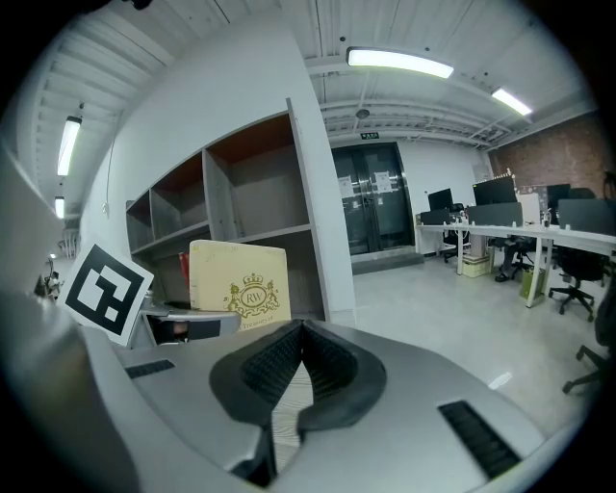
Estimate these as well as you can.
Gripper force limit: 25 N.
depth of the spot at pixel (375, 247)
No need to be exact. ~2.9 m
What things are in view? In view are a gripper, a cream item with a gold crest, a black and white marker, shelves, dark glass doors, desks, monitors, office chairs and ceiling lights.
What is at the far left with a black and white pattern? A square marker tag
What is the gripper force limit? The gripper force limit is 25 N.
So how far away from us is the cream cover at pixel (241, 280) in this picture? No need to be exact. ~0.2 m
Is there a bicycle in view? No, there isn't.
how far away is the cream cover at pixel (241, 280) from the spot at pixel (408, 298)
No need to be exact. ~2.0 m
